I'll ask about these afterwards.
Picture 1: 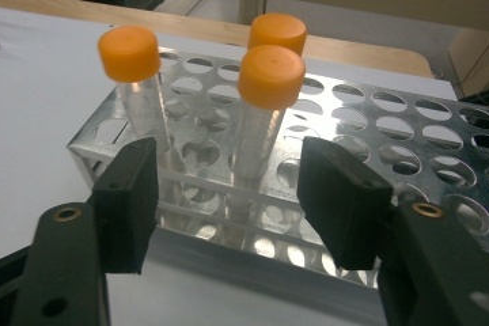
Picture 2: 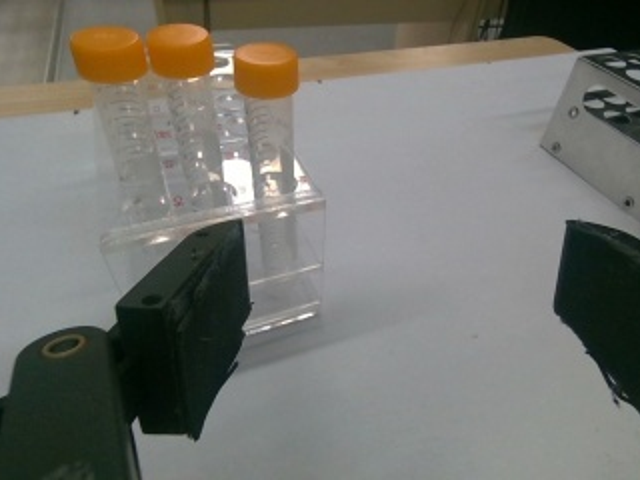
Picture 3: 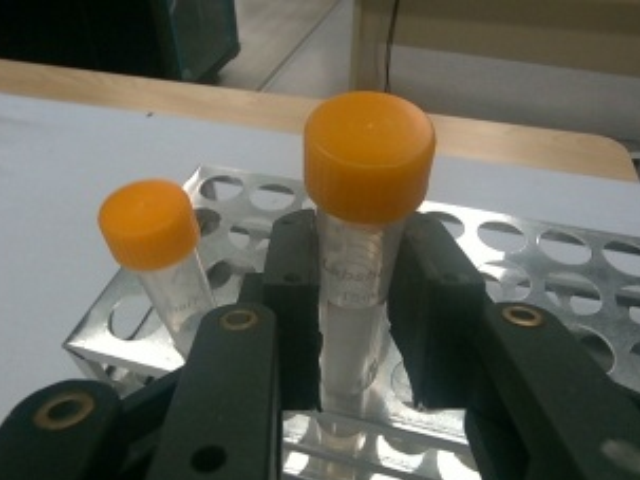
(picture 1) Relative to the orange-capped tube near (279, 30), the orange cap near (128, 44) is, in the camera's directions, 0.053 m to the left, 0.008 m down and 0.006 m back.
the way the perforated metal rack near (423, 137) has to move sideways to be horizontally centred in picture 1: left.
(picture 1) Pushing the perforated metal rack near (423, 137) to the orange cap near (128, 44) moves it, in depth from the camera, closer
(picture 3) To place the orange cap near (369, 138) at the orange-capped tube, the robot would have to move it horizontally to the left in the image.
